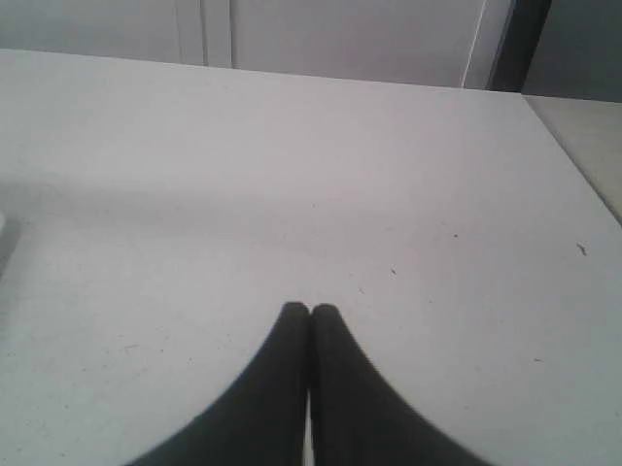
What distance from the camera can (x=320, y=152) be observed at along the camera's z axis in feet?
1.701

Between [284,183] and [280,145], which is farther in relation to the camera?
[280,145]

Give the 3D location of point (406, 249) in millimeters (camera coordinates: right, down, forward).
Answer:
(81, 30, 398)

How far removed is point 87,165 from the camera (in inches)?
18.42

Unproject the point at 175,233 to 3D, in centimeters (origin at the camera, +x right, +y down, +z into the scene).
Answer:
(-11.0, 1.7, 39.4)

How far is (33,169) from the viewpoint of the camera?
0.456 m

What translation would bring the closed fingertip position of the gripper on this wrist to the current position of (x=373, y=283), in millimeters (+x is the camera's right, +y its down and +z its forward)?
(49, 22, 241)

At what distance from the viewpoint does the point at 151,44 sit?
969 millimetres

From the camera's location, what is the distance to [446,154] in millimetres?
533

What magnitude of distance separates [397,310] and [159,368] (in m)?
0.162

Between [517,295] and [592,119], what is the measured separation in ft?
1.311

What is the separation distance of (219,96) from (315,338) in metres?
0.566

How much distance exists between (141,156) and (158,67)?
10.13 inches

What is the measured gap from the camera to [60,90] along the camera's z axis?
60.3 cm

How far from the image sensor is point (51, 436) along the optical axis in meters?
0.254

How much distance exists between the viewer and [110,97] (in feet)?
1.954

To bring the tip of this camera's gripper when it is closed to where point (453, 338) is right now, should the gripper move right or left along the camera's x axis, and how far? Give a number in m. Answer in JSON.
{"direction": "right", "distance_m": 0.097}

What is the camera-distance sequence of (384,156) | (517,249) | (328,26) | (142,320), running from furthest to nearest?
(328,26)
(384,156)
(517,249)
(142,320)

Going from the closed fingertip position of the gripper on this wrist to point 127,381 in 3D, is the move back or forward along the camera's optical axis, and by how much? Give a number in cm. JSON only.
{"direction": "forward", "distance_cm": 16.3}

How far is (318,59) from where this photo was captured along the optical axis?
98.1 centimetres

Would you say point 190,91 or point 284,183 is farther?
point 190,91

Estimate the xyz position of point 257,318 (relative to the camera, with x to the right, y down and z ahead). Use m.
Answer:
(-0.036, 0.072, 0.327)

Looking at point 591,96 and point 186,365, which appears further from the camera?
point 591,96

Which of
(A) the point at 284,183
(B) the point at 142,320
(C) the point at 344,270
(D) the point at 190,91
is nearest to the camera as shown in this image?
(B) the point at 142,320

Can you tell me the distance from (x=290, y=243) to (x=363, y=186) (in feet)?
0.376

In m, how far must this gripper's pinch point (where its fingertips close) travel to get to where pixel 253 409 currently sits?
0.049
